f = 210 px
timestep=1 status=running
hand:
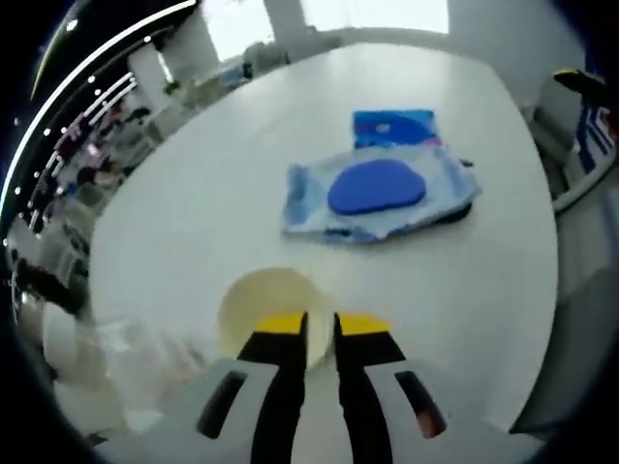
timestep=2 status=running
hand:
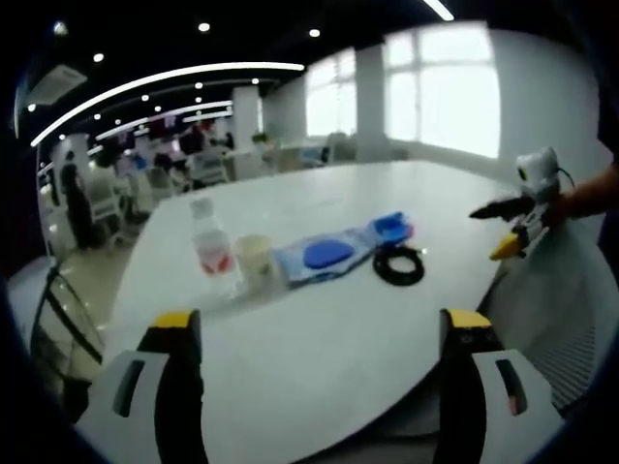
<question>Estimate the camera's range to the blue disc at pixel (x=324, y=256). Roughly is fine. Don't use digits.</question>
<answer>Forty-one centimetres.</answer>
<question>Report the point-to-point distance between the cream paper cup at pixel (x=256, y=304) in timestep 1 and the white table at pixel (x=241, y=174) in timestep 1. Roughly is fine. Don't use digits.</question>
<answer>Twenty-seven centimetres.</answer>
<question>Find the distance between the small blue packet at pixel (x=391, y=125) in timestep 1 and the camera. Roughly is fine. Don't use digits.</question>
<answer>Twenty-six centimetres.</answer>
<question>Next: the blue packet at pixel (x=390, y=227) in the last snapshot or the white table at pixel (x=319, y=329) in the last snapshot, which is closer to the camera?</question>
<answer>The white table.</answer>
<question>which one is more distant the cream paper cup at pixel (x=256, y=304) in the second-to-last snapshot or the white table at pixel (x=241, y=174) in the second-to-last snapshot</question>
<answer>The white table.</answer>
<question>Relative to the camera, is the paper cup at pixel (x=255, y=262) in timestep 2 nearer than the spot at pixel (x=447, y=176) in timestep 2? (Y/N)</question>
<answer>Y.</answer>
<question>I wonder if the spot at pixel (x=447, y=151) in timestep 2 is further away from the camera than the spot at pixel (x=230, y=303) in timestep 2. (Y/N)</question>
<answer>Y.</answer>
